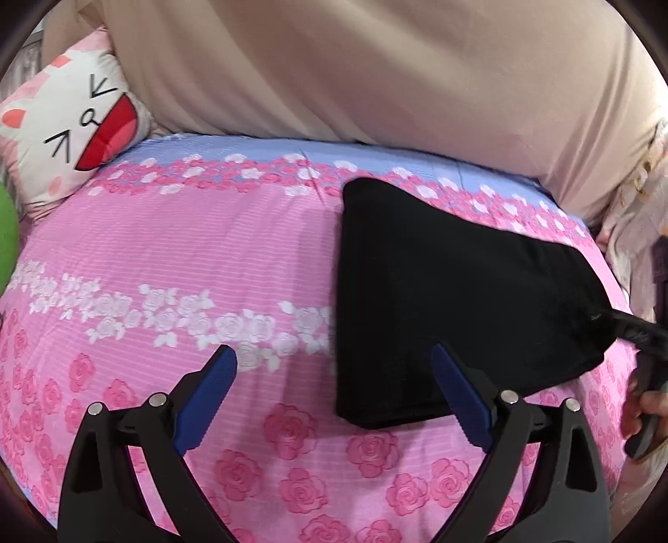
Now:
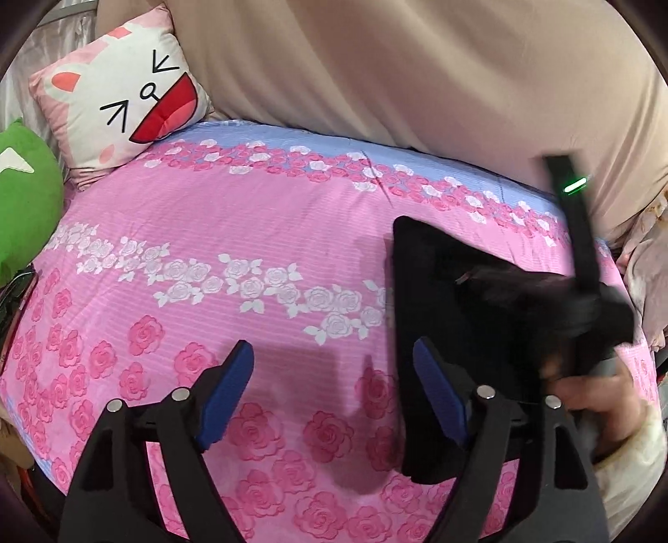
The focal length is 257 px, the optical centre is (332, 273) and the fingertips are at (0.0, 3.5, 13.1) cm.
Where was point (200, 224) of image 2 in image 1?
[126, 254]
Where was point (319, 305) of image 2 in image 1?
[229, 335]
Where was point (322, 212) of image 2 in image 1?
[245, 227]
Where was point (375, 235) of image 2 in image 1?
[300, 247]
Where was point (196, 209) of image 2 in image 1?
[125, 238]
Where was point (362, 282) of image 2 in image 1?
[277, 305]
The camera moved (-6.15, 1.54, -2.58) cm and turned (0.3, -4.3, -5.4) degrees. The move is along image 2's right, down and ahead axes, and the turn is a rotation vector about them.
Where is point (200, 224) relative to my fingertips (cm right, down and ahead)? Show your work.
In image 1: (126, 254)
Lens distortion: too large to triangulate
Depth ≈ 27.1 cm
Right of the camera ≈ -15.6 cm
Down from the camera ≈ -5.8 cm
Offset = (right, down, depth) − fingertips = (-15.6, -5.8, 27.1) − (0.0, 3.5, 13.1) = (-15.6, -9.3, 14.0) cm
Between the fingers? no
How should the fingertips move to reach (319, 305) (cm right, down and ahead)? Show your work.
In image 1: (229, 335)
Lens distortion: too large to triangulate
Depth ≈ 22.3 cm
Right of the camera = (x − centre x) × depth / focal length = (319 − 332) × 22.3 / 257 = -1.1 cm
Down from the camera = (y − centre y) × depth / focal length = (305 − 273) × 22.3 / 257 = 2.8 cm
Offset = (right, down, depth) − fingertips = (-1.1, 2.8, 22.3) − (0.0, 3.5, 13.1) = (-1.1, -0.7, 9.2) cm
Between the fingers? no
